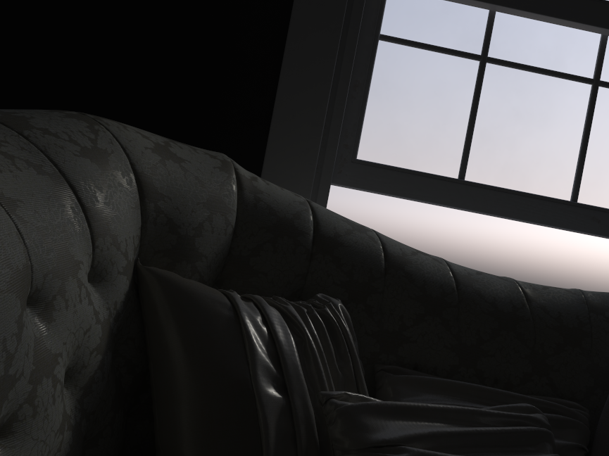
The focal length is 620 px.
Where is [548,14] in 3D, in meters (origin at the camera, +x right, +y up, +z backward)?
(0.86, 0.75, -2.21)

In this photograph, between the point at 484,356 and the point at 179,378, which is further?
the point at 484,356

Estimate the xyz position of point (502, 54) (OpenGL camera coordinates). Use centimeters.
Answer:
(72, 63, -228)

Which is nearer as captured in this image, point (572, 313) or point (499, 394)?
point (499, 394)

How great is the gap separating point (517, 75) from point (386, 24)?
51 centimetres

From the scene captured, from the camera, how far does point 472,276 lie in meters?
1.71

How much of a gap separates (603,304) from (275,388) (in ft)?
3.46

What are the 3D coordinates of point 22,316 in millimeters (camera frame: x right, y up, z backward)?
(-356, -112, -794)

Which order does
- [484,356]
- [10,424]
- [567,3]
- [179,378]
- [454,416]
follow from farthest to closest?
[567,3] > [484,356] > [454,416] > [179,378] > [10,424]

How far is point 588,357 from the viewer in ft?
5.23

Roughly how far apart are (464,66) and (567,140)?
18.3 inches

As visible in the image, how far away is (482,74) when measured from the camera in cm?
227

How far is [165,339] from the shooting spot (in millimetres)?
1155

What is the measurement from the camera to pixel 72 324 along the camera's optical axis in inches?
37.3

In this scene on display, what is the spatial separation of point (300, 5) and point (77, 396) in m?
1.58

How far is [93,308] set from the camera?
1047 millimetres

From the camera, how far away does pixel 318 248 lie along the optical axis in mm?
1566

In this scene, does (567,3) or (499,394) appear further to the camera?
(567,3)

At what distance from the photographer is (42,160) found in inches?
40.1

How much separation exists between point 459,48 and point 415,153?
1.35ft

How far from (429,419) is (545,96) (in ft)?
5.08

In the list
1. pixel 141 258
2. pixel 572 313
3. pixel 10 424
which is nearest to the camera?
pixel 10 424

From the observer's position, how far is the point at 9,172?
3.02ft
